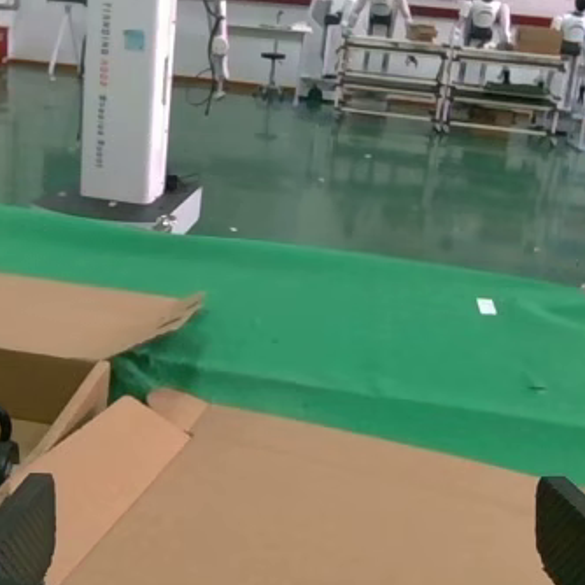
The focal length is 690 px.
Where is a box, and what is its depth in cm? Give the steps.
Position in the image: (533, 41)
Opposite edges: (516, 37), (561, 43)
Apparent span = sqrt((561 - 516)^2 + (43 - 37)^2) = 45 px
Actual span: about 36.3 cm
Distance from the camera = focal length * actual span / apparent span = 690 * 36.3 / 45 = 556.6 cm
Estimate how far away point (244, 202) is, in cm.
375.1
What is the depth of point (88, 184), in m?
2.689
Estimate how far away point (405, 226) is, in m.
3.583
